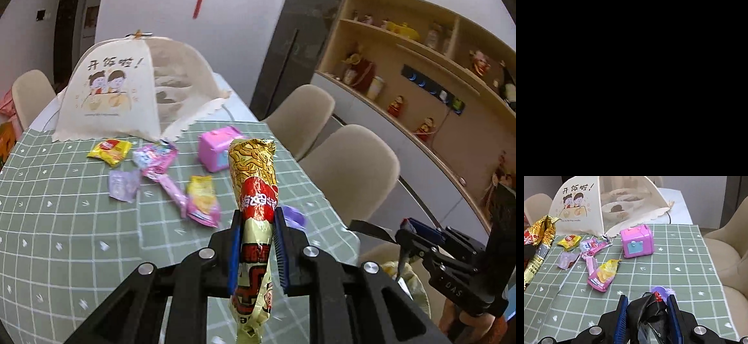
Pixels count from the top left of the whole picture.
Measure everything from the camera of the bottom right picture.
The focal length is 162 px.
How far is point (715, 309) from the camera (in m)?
0.335
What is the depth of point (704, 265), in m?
0.458
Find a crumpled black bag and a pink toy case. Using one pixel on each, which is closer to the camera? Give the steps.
Crumpled black bag: pixel (649, 317), depth ≈ 10.0 cm
Pink toy case: pixel (637, 241), depth ≈ 45.6 cm
Compare the depths: 10.0 < 45.6
Closer: crumpled black bag
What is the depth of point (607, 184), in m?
0.865
